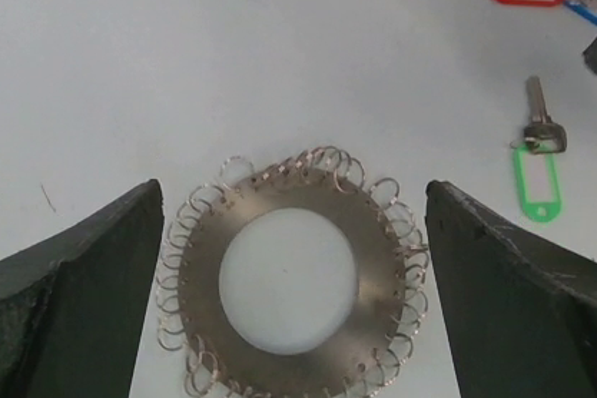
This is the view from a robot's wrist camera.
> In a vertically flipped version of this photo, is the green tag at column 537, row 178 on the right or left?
Right.
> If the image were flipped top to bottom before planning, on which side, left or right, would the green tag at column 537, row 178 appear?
Right.
